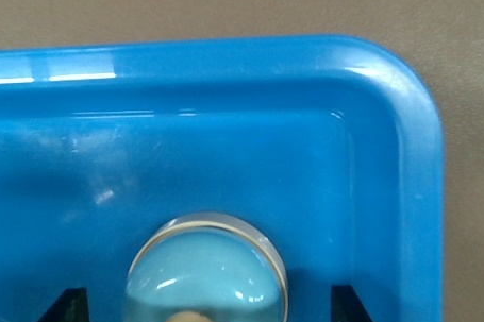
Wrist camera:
What about the silver dome bell at <205, 302>, within 50 mm of the jaw tips? Reply YES or NO.
YES

Measure how far the tray at <213, 63> sits above or below the gripper's centerline in the wrist view. Answer in a sentence.
Nudge it 89 mm up.

Sideways distance, fingertips to the tray at <213, 63>? Tell me briefly.
3 mm right or so.

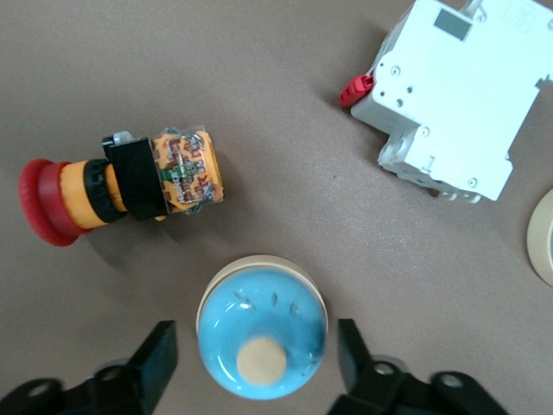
What about the bell, within 20 mm of the jaw tips? Reply YES or NO.
NO

